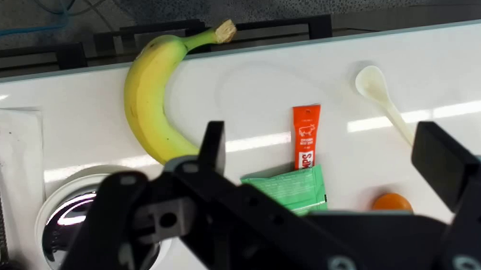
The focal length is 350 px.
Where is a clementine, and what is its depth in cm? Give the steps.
Pixel: (391, 202)
Edge pixels: (375, 200), (408, 202)
Size in the image = sqrt((408 - 375)**2 + (202 - 200)**2) = 33 px
Real size ~ 4.2 cm
Distance from the camera = focal length * real size / size in the image = 350 * 4.2 / 33 = 44.5 cm
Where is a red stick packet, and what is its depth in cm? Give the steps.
Pixel: (305, 132)
Edge pixels: (306, 105), (308, 167)
Size in the image = sqrt((308 - 306)**2 + (167 - 105)**2) = 62 px
Real size ~ 7.7 cm
Distance from the camera = focal length * real size / size in the image = 350 * 7.7 / 62 = 43.5 cm
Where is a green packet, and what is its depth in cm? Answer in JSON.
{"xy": [295, 187], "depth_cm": 42.7}
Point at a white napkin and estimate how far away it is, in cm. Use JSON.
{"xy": [22, 156], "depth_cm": 38.4}
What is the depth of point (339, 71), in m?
0.43
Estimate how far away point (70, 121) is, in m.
0.39
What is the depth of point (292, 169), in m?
0.45
